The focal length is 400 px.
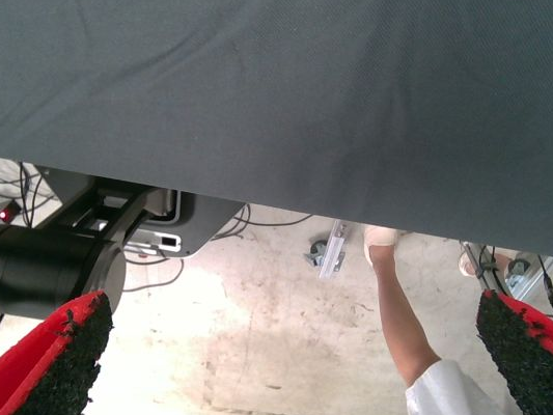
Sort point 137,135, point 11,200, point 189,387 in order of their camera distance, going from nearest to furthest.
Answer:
point 137,135
point 11,200
point 189,387

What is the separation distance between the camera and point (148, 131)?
9.02 inches

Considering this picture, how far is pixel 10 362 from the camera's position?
67mm

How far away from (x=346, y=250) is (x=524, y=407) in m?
1.345

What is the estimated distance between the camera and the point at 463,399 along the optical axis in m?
0.863

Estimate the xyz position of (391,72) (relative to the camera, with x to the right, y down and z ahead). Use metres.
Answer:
(0.059, -0.069, 0.207)

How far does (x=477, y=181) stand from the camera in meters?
0.244

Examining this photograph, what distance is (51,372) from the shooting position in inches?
2.68

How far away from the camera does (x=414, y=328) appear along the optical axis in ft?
3.304

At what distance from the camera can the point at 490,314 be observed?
95 mm

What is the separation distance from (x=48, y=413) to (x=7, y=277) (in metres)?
0.519

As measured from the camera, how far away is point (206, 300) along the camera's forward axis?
158.4 centimetres

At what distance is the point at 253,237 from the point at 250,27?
3.952 ft

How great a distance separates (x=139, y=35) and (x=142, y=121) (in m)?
0.047

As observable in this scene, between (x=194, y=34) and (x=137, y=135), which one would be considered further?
(x=137, y=135)

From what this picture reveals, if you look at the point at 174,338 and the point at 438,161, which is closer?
the point at 438,161

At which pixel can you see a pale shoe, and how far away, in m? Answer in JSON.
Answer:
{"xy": [379, 241], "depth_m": 1.324}

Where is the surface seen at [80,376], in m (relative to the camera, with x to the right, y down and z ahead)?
(-0.040, 0.034, 0.079)
